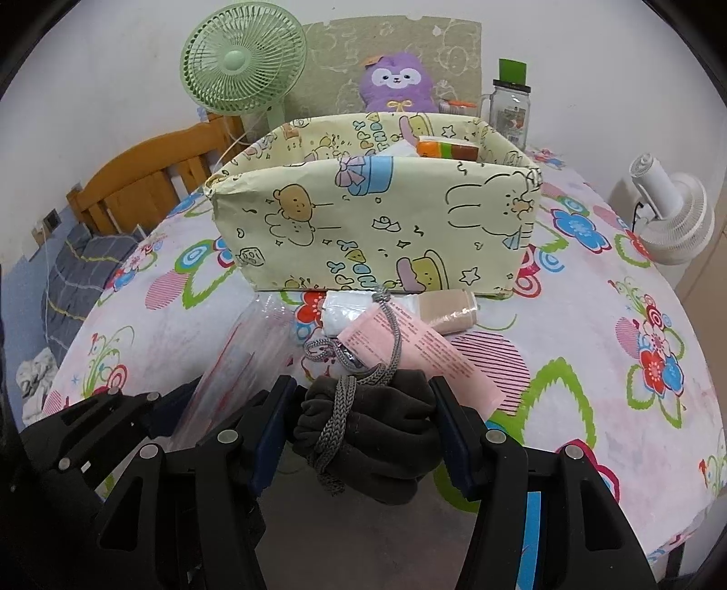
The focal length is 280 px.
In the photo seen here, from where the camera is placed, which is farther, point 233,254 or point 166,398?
point 233,254

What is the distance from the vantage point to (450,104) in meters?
0.402

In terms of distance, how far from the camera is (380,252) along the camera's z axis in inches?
6.42

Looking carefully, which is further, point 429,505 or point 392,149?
point 392,149

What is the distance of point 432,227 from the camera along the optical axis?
0.143 m

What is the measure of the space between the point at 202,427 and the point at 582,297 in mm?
277

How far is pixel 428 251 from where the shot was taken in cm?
15.6

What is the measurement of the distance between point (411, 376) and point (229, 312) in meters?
0.156

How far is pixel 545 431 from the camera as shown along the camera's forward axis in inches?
4.73

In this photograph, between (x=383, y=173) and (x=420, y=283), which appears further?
(x=420, y=283)

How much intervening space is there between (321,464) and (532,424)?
116mm

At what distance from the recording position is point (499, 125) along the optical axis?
1.248 ft

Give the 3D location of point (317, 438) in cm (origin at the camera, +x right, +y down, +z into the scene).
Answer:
(-1.5, 4.3, 8.7)

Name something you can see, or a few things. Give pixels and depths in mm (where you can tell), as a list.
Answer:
- pink packet (414, 345): 146 mm
- white roll (350, 313): 166 mm
- beige roll (450, 309): 158 mm
- box (377, 227): 150 mm
- white fan (673, 218)
- purple plush (398, 84): 376 mm

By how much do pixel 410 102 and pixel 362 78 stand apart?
0.125 metres

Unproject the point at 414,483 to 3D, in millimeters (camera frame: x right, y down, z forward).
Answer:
(20, 65, 90)

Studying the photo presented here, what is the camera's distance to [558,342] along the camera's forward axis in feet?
0.507

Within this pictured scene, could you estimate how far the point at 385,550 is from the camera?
94mm
